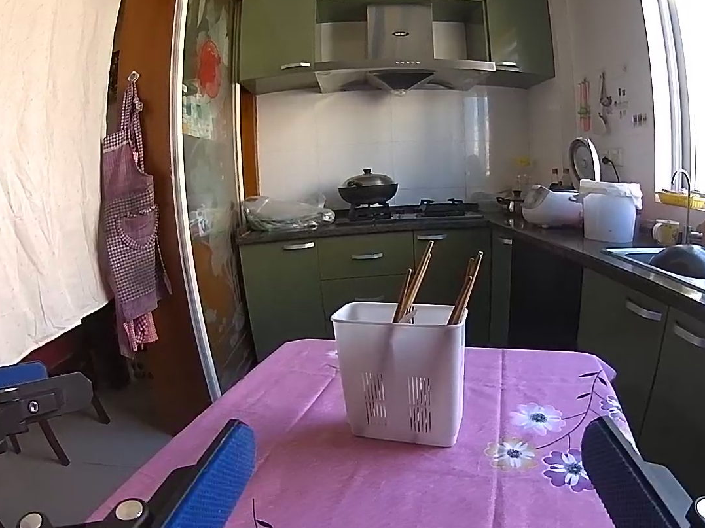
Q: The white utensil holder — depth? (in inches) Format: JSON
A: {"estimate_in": 17.1}
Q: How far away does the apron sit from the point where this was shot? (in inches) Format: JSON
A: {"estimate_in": 47.9}
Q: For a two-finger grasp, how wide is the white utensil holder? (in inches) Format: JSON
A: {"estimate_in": 5.5}
